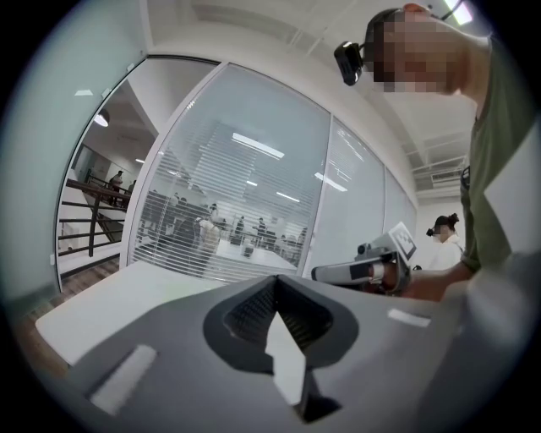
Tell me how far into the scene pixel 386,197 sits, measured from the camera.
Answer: ~1237 mm
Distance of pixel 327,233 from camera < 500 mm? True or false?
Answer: false
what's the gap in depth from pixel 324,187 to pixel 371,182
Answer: ~248 mm
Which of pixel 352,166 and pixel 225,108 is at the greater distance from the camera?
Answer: pixel 352,166
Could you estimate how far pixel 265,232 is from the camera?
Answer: ~729 mm
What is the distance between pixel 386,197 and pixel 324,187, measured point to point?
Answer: ~1091 mm
